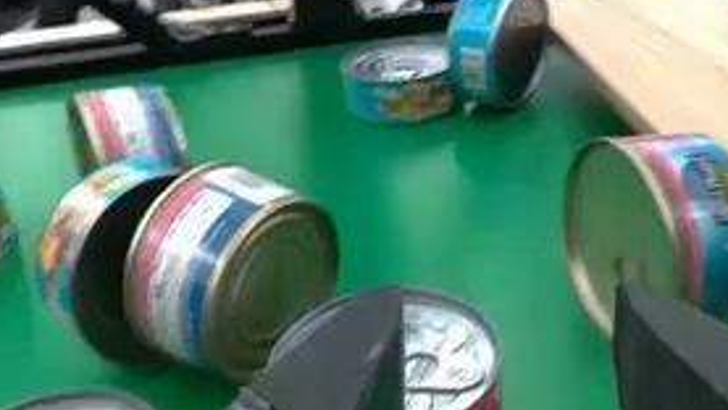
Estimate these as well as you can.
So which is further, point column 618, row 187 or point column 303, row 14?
Point column 303, row 14.
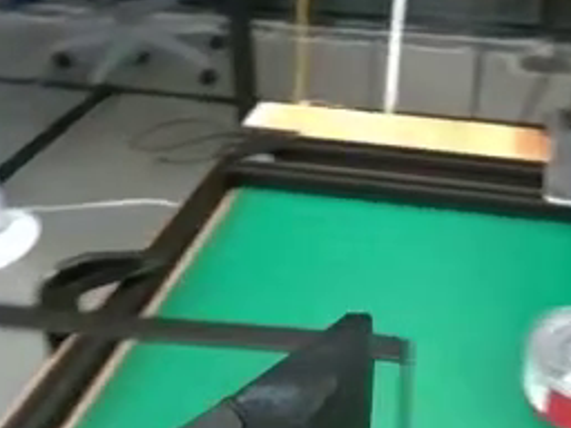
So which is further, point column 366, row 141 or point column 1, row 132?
Point column 1, row 132.
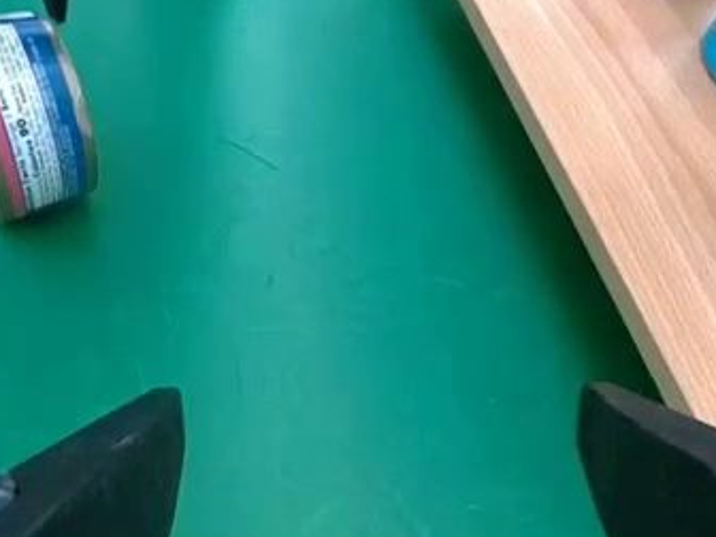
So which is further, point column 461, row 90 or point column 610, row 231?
Point column 461, row 90.
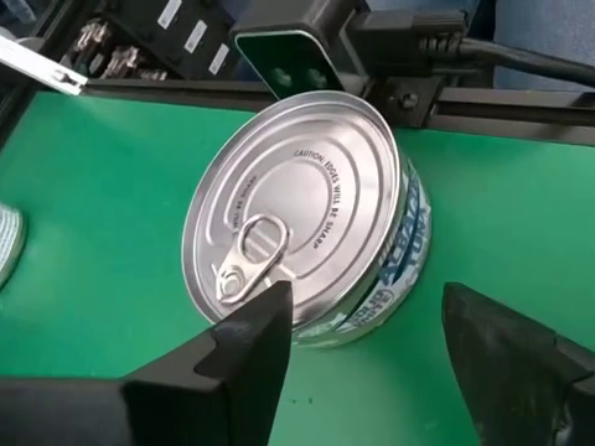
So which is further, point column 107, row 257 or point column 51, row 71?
Point column 51, row 71.
